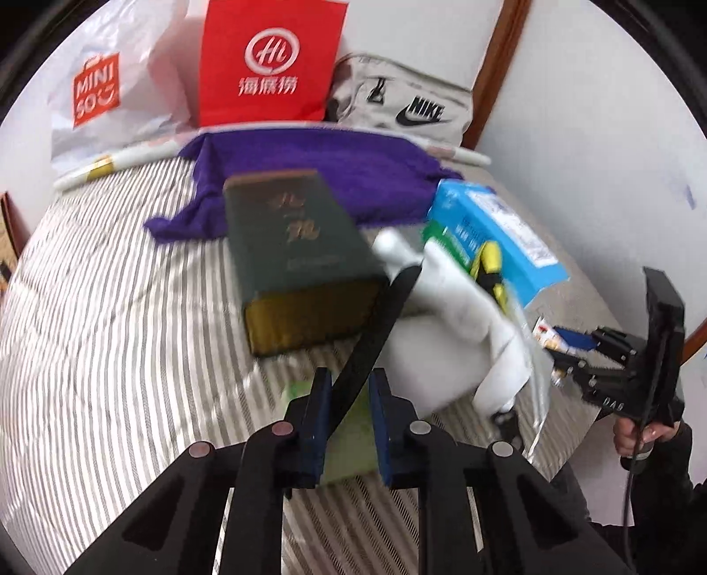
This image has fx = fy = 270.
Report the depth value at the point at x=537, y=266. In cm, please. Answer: 19.9 cm.
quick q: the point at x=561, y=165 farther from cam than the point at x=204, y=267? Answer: Yes.
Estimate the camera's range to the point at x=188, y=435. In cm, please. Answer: 12.1 cm.
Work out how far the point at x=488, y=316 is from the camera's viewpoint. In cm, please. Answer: 13.4 cm.
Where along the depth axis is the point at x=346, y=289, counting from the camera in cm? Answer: 13.7 cm.
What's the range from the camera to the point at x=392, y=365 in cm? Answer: 13.6 cm.
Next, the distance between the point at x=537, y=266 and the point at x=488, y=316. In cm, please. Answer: 12.2 cm.
